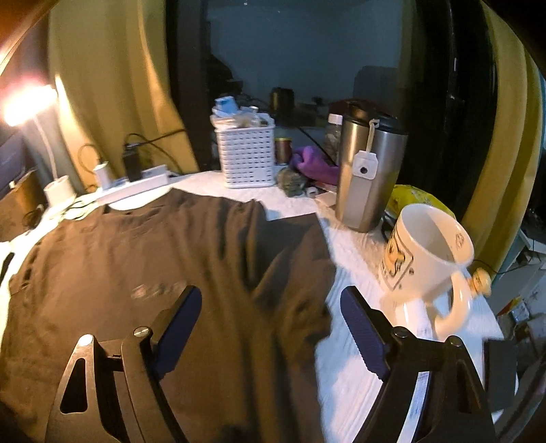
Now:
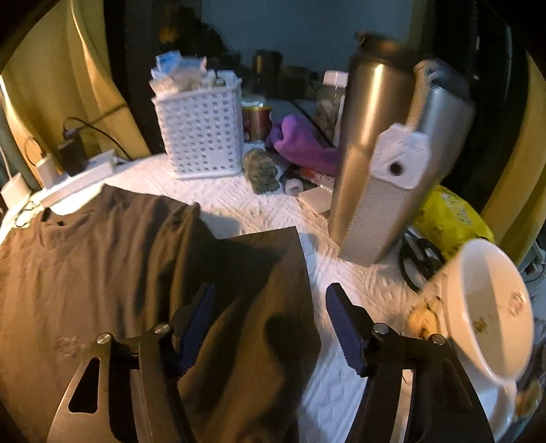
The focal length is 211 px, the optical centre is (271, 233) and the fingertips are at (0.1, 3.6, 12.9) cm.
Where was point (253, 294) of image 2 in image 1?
[293, 247]
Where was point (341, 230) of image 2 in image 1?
[342, 212]
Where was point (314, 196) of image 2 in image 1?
[326, 197]
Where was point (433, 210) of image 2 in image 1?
[403, 199]
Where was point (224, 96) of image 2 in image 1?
[267, 132]
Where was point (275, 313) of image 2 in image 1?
[308, 255]
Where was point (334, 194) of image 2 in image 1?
[337, 193]
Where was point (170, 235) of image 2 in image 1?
[240, 215]
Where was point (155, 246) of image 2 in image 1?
[229, 222]
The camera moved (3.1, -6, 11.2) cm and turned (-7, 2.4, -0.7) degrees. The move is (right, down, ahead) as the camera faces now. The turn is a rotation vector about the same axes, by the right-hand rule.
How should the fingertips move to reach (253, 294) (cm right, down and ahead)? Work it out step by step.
Match in image 1: (293, 247)
Lens distortion: small
Corrected for the turn = (293, 247) rotated by (7, -2.4, 0.7) degrees = (284, 221)
Parallax in y = 221 − 294 = -73 px
Pixels from centre = 221 − 233 = -12 px
Depth = (focal length × move down − pixels from centre × move ahead) ÷ parallax = (211 × (-6) − (-12) × 11.2) ÷ (-73) = (-1266 − (-134.4)) ÷ (-73) = -1131.6 ÷ (-73) = 15.5 cm
Right of the camera ≈ -1.4 cm
Down from the camera ≈ 4.7 cm
Offset = (right, down, depth) − fingertips = (-1.4, 4.7, 15.5) − (0.1, 3.6, 12.9) = (-1.5, 1.1, 2.6) cm
Would closing now pinch that exact spot? no
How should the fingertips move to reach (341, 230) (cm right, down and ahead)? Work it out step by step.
Match in image 1: (342, 212)
Lens distortion: too large to triangulate
Estimated depth ≈ 16.2 cm
Right of the camera ≈ 5.6 cm
Down from the camera ≈ -0.2 cm
Offset = (right, down, depth) − fingertips = (5.6, -0.2, 16.2) − (0.1, 3.6, 12.9) = (5.5, -3.8, 3.3) cm
Would closing now pinch that exact spot? no
